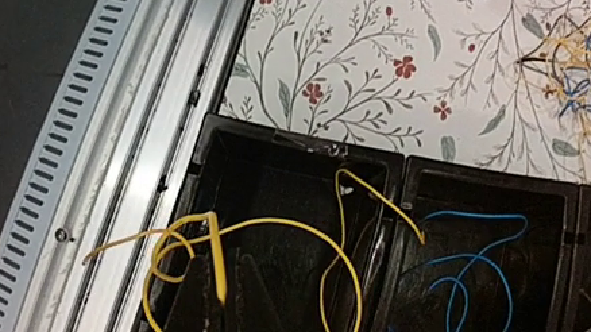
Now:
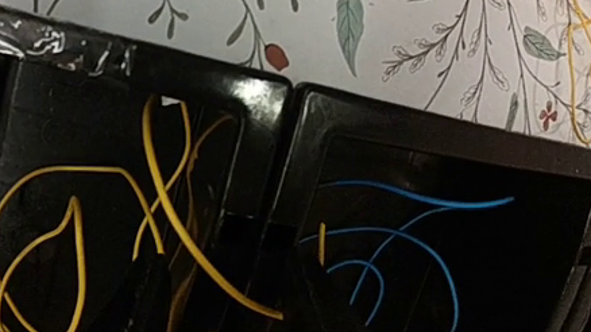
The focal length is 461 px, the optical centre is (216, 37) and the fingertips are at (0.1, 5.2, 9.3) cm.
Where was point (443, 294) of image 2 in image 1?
[504, 298]
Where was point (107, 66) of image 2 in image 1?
[339, 153]
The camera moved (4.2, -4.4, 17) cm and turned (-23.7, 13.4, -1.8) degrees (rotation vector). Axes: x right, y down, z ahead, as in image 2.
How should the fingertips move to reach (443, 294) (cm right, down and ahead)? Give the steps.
Match in image 1: (504, 298)
Lens distortion: too large to triangulate
Estimated depth ≈ 16.1 cm
Right of the camera ≈ 9.8 cm
Down from the camera ≈ 11.1 cm
Offset = (right, down, depth) - fingertips = (9.8, 11.1, 16.1) - (0.1, 5.2, 9.3) = (9.7, 5.9, 6.8) cm
Would closing now pinch that exact spot? no
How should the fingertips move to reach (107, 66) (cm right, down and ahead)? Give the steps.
Match in image 1: (339, 153)
Lens distortion: too large to triangulate
Estimated depth ≈ 9.1 cm
Right of the camera = (x - centre x) * depth / focal length = (107 - 216) * 9.1 / 461 = -2.2 cm
Down from the camera = (y - centre y) * depth / focal length = (66 - 37) * 9.1 / 461 = 0.6 cm
Offset = (right, down, depth) - fingertips = (-2.2, 0.6, 9.1) - (0.1, 5.2, 9.3) = (-2.3, -4.6, -0.2) cm
Would closing now pinch that exact spot? no
